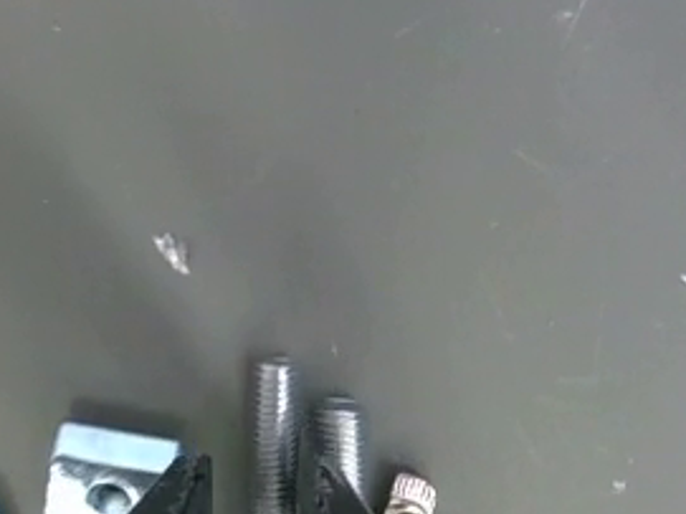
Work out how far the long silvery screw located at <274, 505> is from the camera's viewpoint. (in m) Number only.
0.153
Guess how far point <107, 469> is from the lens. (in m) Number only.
0.146
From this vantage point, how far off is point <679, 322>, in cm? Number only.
15.6
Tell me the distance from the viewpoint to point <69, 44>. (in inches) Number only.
5.5
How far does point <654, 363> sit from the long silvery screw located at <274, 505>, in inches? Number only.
2.5
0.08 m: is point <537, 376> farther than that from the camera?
Yes
